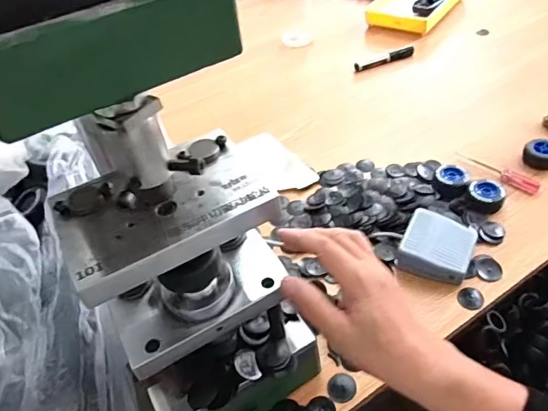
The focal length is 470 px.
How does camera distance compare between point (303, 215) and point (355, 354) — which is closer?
point (355, 354)

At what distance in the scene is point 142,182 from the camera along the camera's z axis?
30.7 centimetres

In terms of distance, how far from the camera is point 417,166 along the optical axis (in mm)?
688

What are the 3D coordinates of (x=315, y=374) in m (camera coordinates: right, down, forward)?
(0.046, 0.178, 0.488)

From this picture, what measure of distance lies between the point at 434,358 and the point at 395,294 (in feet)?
0.17

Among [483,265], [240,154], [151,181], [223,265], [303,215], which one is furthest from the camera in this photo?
[240,154]

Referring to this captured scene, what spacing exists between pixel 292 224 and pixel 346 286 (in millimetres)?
318

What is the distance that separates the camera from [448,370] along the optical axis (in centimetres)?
31.8

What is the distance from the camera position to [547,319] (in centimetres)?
84.1

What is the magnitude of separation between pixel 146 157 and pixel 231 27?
4.29 inches

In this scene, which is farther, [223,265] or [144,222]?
[223,265]

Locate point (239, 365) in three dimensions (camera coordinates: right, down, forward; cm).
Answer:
(-2.9, 14.0, 41.1)

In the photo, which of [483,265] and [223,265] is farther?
[483,265]

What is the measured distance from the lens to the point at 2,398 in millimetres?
440

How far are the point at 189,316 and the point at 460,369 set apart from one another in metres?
0.21

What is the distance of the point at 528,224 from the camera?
59.7cm

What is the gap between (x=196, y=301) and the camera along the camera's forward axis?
14.90 inches

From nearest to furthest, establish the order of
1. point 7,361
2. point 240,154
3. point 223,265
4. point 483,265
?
point 223,265 → point 7,361 → point 483,265 → point 240,154

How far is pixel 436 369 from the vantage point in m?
0.32

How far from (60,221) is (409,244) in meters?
0.39

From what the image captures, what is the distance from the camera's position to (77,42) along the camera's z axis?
19.8cm

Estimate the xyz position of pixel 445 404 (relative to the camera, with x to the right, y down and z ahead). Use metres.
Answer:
(0.120, 0.138, 0.315)

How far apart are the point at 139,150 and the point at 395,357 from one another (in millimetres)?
221
